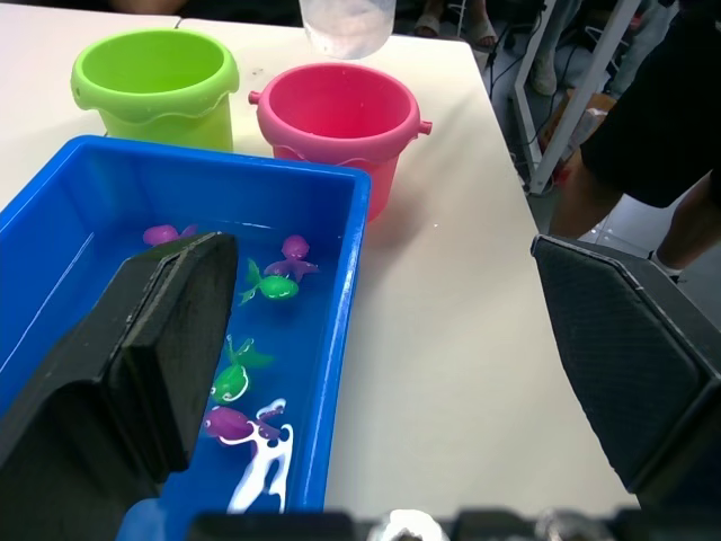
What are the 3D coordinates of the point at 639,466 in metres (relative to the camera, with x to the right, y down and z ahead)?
(0.043, 0.030, 0.067)

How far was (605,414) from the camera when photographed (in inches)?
2.93

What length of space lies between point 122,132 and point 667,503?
13.56 inches

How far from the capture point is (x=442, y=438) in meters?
0.249

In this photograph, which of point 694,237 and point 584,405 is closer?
point 584,405

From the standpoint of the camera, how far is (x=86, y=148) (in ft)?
0.885

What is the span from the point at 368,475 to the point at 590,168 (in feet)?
2.892

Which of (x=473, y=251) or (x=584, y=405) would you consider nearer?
(x=584, y=405)

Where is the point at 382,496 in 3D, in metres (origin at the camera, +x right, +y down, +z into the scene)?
(0.010, 0.115, 0.222)

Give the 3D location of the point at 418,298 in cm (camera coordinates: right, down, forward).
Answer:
(4.0, 2.0, 31.2)

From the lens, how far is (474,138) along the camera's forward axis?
45.9 cm

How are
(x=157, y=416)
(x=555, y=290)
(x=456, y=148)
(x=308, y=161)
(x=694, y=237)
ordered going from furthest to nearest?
(x=694, y=237) > (x=456, y=148) > (x=308, y=161) > (x=555, y=290) > (x=157, y=416)

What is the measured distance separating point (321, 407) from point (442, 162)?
304 mm

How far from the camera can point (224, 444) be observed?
21.5 cm

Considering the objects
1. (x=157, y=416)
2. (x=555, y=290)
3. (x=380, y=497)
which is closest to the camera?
(x=157, y=416)

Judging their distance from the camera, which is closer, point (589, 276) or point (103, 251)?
point (589, 276)

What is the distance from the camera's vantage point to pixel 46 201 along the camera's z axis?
0.247m

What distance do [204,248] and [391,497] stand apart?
19.4cm

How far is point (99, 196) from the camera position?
0.952ft

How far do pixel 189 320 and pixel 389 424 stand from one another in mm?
199

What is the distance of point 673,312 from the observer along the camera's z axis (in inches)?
2.50

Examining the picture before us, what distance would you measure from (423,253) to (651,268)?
0.269 metres

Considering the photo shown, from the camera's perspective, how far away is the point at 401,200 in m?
0.379
